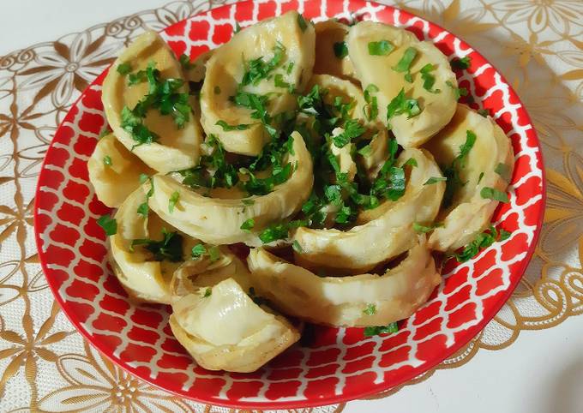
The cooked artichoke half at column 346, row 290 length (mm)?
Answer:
85 mm
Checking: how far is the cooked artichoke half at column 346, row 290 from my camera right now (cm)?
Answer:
37.2 cm
